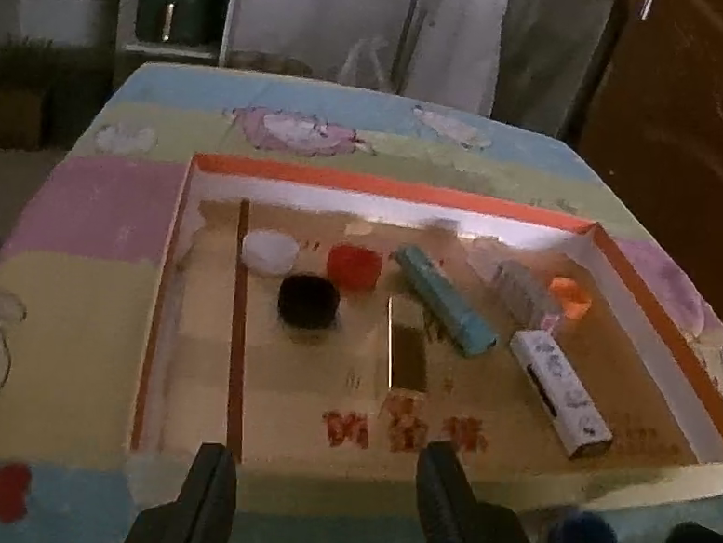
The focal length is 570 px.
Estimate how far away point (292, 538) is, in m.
0.20
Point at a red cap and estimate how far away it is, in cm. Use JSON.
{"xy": [354, 265], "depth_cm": 30.9}
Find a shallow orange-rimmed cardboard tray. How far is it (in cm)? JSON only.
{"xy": [616, 381], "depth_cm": 30.5}
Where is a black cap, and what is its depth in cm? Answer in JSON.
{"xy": [307, 303], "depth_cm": 27.8}
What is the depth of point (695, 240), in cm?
77.0
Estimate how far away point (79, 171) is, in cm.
35.9
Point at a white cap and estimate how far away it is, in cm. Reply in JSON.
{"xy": [270, 250], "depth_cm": 30.4}
